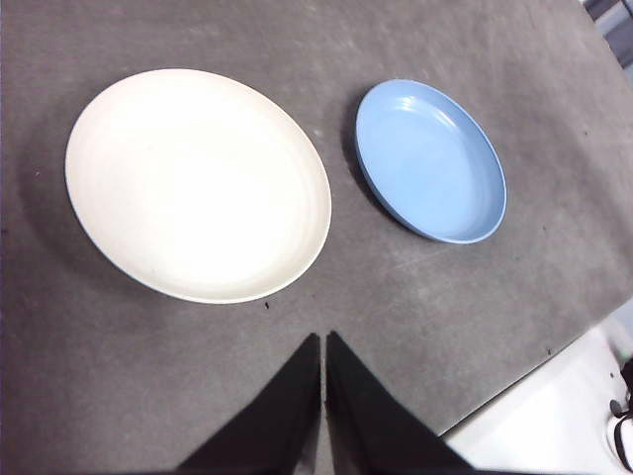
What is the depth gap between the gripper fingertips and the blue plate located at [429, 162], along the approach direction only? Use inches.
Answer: 15.8 inches or so.
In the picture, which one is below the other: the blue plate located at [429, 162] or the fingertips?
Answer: The fingertips appear below the blue plate located at [429, 162] in the picture.
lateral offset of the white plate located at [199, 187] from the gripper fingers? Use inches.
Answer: 4.0 inches left, roughly.
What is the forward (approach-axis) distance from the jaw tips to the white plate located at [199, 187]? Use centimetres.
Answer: Close to 24.8 centimetres.
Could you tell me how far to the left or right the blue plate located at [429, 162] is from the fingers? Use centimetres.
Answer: Estimate: 11.9 centimetres right.
